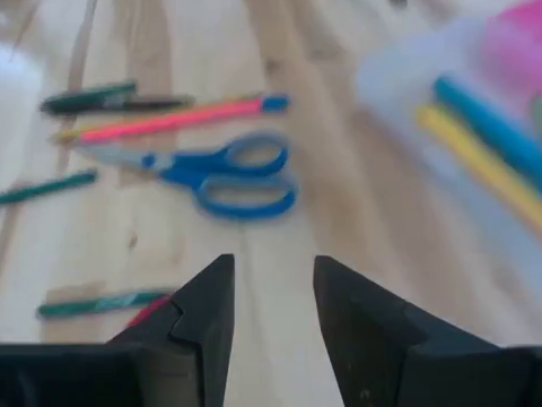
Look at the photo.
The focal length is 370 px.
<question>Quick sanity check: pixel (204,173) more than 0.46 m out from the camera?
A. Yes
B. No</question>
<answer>B. No</answer>
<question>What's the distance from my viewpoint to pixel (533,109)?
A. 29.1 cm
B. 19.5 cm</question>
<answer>A. 29.1 cm</answer>
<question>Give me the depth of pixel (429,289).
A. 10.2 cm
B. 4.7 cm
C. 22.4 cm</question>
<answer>C. 22.4 cm</answer>
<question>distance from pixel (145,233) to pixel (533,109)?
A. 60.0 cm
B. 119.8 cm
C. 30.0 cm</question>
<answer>C. 30.0 cm</answer>
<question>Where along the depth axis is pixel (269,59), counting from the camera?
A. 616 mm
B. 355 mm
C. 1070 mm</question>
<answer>B. 355 mm</answer>
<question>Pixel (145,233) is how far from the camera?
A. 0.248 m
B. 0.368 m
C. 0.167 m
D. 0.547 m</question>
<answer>A. 0.248 m</answer>
